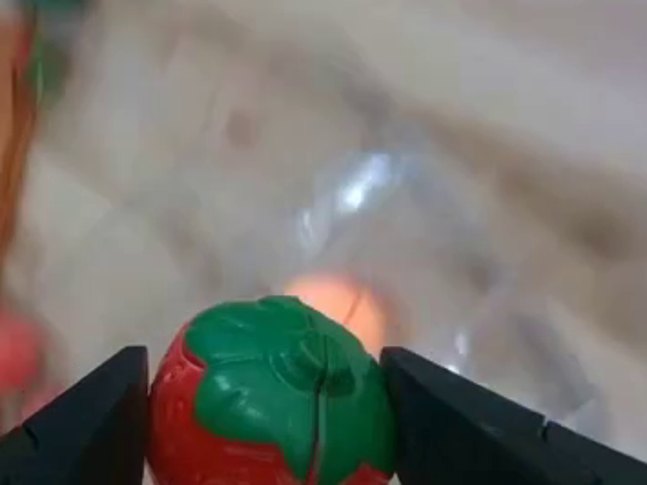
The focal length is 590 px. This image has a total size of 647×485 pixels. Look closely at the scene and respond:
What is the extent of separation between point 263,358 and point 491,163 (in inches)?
8.08

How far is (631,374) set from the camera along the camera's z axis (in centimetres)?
24.1

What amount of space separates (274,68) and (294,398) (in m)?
0.258

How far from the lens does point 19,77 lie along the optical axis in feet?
1.214

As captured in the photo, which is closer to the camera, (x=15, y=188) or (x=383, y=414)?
(x=383, y=414)

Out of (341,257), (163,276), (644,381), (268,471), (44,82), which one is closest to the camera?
(268,471)

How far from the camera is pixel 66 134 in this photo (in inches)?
14.51

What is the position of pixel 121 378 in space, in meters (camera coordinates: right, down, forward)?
(-0.031, 0.021, 0.085)

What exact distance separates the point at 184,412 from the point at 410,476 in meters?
0.037

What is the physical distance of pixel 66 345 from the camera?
350 mm

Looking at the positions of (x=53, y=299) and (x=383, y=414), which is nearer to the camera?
(x=383, y=414)

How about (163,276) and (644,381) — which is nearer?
(644,381)

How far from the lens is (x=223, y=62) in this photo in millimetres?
327

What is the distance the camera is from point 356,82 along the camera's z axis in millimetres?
296

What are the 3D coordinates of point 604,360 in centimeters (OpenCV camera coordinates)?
(10.6, 4.6, 24.5)

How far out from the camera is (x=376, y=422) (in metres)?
0.091

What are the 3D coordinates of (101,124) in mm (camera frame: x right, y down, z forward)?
(-139, -74, 357)

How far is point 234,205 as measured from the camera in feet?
1.033

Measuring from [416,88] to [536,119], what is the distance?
5.3 cm

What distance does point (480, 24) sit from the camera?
27.7 centimetres

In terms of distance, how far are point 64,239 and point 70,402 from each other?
1.034 ft

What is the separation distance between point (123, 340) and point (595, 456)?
0.304m

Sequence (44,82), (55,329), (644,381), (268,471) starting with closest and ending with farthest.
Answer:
(268,471), (644,381), (55,329), (44,82)
